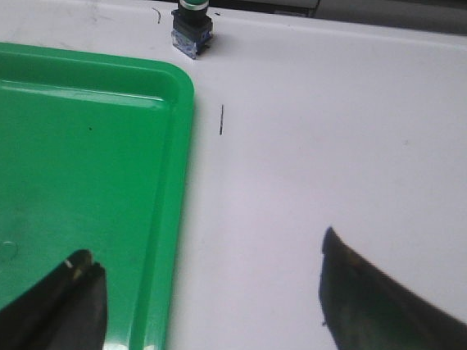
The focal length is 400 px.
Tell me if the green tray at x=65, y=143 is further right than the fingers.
No

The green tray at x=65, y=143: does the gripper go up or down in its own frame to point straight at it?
Down

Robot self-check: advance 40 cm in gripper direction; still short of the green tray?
No

